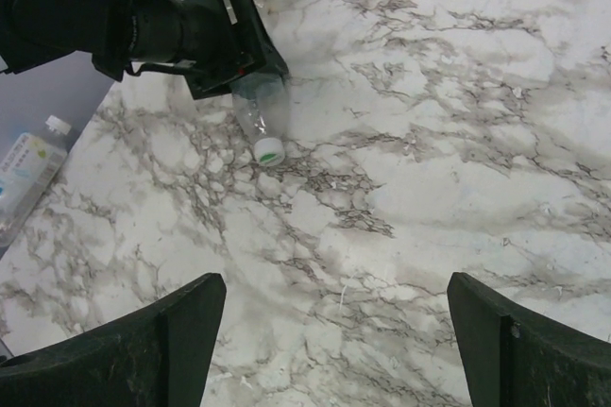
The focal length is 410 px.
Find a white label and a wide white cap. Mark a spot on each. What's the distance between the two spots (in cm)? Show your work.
White label: pixel (30, 164), depth ≈ 59.5 cm
Wide white cap: pixel (270, 151), depth ≈ 47.4 cm
Difference across the image ≈ 37.8 cm
Depth difference = 59.5 - 47.4 = 12.1 cm
Straight-line distance = √(difference across the image² + depth difference²) = √(37.8² + 12.1²) = 39.7 cm
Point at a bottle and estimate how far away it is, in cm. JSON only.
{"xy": [3, 205], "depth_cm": 58.7}
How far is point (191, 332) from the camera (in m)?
0.12
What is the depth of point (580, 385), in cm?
6.6
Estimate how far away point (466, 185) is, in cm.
38.9
